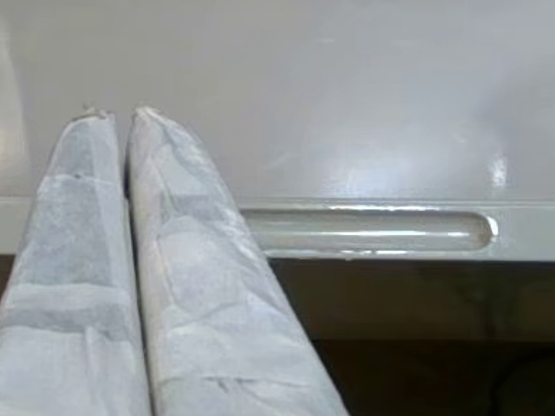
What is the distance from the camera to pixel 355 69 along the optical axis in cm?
55.9

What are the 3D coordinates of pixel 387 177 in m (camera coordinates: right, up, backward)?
(0.057, 0.017, -0.544)

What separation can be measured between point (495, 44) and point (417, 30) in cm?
4.4

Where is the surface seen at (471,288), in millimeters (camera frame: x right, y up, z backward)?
(68, -30, -373)

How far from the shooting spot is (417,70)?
565mm

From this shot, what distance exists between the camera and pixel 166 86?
1.748 feet

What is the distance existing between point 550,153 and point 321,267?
0.932 feet

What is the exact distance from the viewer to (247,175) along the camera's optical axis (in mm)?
528

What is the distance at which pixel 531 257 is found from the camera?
316 mm

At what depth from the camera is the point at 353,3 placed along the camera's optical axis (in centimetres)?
57.0

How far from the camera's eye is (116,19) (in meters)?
0.539

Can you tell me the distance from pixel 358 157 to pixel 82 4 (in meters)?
0.180

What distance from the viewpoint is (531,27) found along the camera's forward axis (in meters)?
0.586

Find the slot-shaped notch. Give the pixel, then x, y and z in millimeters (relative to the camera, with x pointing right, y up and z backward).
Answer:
(365,230), at (26, -7, -311)
